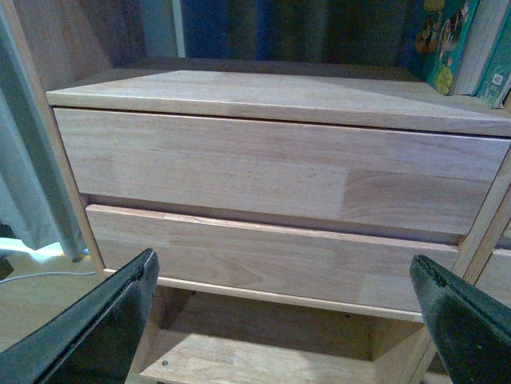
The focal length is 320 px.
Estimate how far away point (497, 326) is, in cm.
7.0
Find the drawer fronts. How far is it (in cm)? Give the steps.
Location: (271, 171)
Opposite edges: (69, 156), (486, 192)
Span in the image = sqrt((486 - 69)^2 + (192 - 156)^2) = 419 px
Actual span ≈ 53.8 cm
Distance = focal length * actual span / span in the image = 320 * 53.8 / 419 = 41.1 cm
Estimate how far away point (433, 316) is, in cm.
9.0
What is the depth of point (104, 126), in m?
0.41
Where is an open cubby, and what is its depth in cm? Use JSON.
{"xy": [255, 345], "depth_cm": 78.8}
